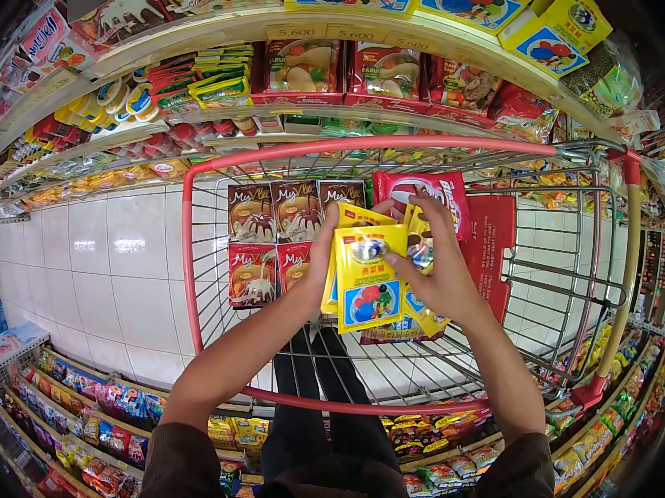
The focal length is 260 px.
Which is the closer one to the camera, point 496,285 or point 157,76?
point 157,76

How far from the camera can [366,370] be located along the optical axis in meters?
1.203

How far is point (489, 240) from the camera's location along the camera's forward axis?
414 mm

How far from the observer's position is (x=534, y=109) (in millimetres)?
279

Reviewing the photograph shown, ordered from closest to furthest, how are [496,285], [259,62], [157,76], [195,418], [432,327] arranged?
[195,418]
[157,76]
[259,62]
[496,285]
[432,327]

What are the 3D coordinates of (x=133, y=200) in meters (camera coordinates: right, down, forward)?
(-0.967, -0.231, 0.948)

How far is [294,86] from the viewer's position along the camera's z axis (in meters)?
0.330

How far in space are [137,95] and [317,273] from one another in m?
0.403

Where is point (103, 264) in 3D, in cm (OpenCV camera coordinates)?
(-129.8, 9.4, 100.8)

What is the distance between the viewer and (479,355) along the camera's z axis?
0.265 m

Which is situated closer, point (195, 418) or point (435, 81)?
point (195, 418)

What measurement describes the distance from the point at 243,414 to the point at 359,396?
2.112 ft

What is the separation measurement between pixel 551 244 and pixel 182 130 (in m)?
2.067

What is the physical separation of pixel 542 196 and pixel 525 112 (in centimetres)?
96.8

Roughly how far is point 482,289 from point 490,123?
1.014ft

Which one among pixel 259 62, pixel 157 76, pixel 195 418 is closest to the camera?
pixel 195 418

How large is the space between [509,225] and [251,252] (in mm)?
483

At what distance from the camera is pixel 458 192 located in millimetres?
470

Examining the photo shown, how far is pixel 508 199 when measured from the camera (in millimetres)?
370

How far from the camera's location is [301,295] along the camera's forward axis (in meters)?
0.312

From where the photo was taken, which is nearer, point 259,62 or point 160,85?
point 160,85

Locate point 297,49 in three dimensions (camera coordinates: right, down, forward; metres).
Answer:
(-0.052, -0.306, 0.300)

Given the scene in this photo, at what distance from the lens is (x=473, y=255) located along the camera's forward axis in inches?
17.81
